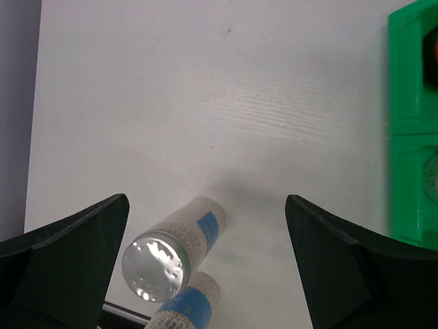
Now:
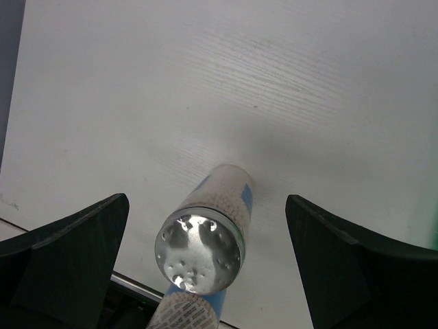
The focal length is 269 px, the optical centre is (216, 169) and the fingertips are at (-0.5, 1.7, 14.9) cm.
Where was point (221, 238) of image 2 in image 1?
[169, 254]
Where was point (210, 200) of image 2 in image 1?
[168, 227]
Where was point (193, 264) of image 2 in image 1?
[151, 278]
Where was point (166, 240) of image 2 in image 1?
[129, 260]
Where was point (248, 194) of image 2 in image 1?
[209, 219]
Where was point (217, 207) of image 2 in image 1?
[172, 232]
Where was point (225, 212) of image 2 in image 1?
[175, 235]
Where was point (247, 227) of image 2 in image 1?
[200, 245]
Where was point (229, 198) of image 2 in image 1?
[183, 223]
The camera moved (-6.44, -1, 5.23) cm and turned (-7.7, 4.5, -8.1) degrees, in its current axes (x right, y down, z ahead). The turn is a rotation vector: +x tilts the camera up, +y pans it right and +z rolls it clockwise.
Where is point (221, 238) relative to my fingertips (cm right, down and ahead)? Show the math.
Match in image 1: (169, 254)
Lens distortion: small
With the camera's turn undone = (169, 254) rotated by (7.7, -4.5, 8.1) degrees = (140, 208)
Parallax in x = 140 - 221 = -81 px
Pixels from centre = 140 - 216 = -76 px
Depth = (focal length · move right - pixels from centre · move ahead) / parallax = (269 · (-6.44) - (-76) · 5.23) / (-81) = (-1732.36 - (-397.48)) / (-81) = -1334.88 / (-81) = 16.5 cm
Right of the camera = (x - centre x) · depth / focal length = (221 - 216) · 16.5 / 269 = 0.3 cm
Down from the camera = (y - centre y) · depth / focal length = (238 - 169) · 16.5 / 269 = 4.2 cm
Offset = (right, down, depth) - fingertips = (0.3, 4.2, 16.5) - (-0.5, 1.7, 14.9) = (0.8, 2.5, 1.6) cm
Between the fingers? no
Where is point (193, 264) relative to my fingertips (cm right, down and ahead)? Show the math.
Match in image 1: (151, 278)
Lens distortion: small
With the camera's turn undone = (151, 278) rotated by (7.7, -4.5, 8.1) degrees = (119, 229)
Parallax in x = 119 - 193 = -74 px
Pixels from centre = 119 - 216 = -97 px
Depth = (focal length · move right - pixels from centre · move ahead) / parallax = (269 · (-6.44) - (-97) · 5.23) / (-74) = (-1732.36 - (-507.31)) / (-74) = -1225.05 / (-74) = 16.6 cm
Right of the camera = (x - centre x) · depth / focal length = (193 - 216) · 16.6 / 269 = -1.4 cm
Down from the camera = (y - centre y) · depth / focal length = (264 - 169) · 16.6 / 269 = 5.9 cm
Offset = (right, down, depth) - fingertips = (-1.4, 5.9, 16.6) - (-0.5, 1.7, 14.9) = (-0.9, 4.2, 1.7) cm
Between the fingers? no
